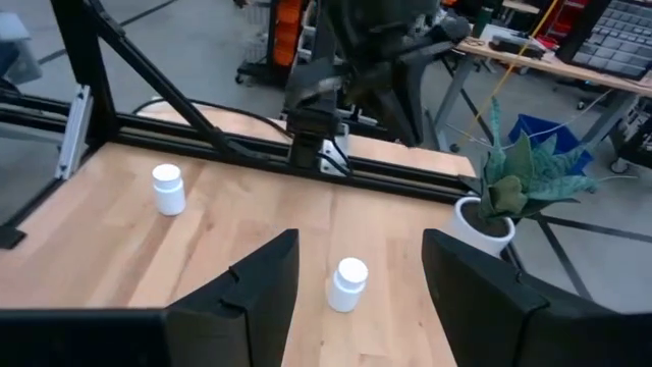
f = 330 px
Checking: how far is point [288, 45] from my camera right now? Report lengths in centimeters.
It's about 257.7 cm away.
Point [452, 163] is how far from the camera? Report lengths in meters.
I'd say 0.739 m.
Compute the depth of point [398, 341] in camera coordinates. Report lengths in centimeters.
Point [398, 341] sits about 41.4 cm away.
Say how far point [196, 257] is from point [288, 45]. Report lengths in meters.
Around 2.442 m.
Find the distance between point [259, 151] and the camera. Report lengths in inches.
About 25.5 in.
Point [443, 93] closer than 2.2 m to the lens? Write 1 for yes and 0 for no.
0
